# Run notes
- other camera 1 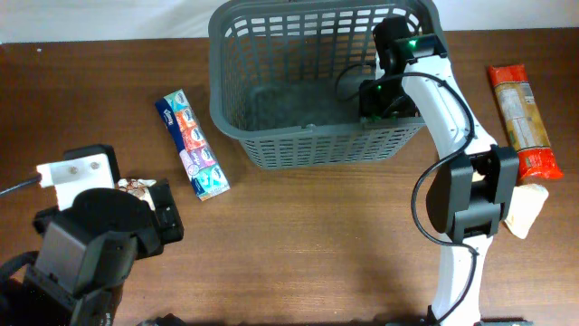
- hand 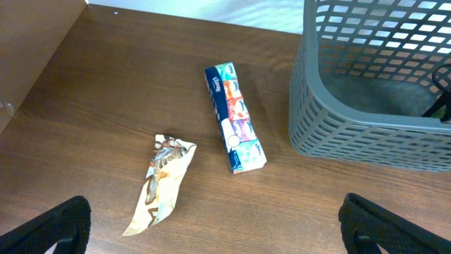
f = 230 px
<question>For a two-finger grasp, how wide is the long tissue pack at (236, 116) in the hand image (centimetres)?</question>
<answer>7.2 centimeters</answer>
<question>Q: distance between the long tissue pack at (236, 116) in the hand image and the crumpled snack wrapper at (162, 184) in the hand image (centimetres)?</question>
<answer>21.1 centimeters</answer>
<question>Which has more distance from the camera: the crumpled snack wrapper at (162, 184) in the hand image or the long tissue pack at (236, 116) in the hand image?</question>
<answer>the long tissue pack</answer>
